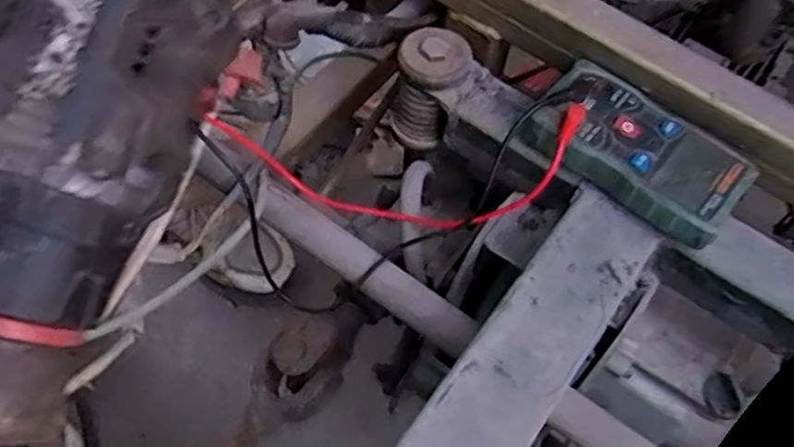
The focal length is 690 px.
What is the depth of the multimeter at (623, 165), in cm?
36.3
